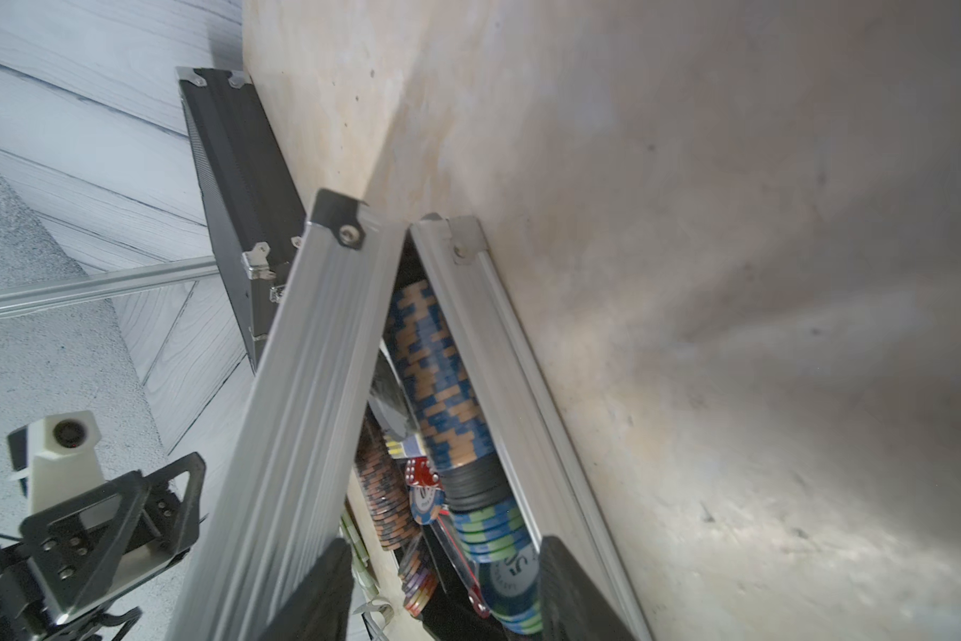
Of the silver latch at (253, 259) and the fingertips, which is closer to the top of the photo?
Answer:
the silver latch at (253, 259)
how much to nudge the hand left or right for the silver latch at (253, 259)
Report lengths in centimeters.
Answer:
16.2 left
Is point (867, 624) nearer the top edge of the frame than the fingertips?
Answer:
no
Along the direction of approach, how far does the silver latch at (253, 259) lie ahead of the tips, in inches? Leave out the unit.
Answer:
8.7
